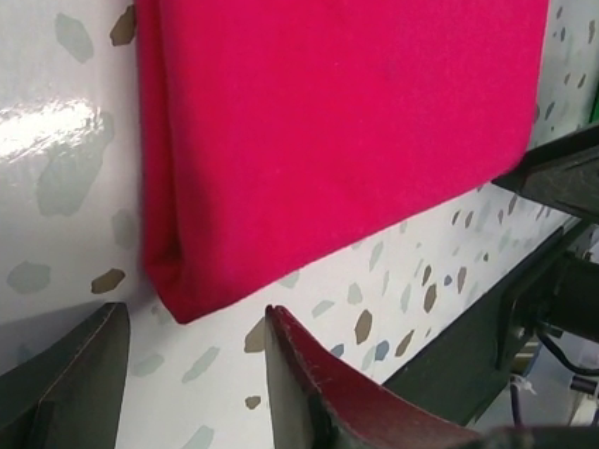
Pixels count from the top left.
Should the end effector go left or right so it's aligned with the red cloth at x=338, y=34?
right
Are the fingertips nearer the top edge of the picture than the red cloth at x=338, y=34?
no
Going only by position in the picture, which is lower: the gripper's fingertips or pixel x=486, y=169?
the gripper's fingertips
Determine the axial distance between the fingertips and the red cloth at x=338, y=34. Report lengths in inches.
2.6
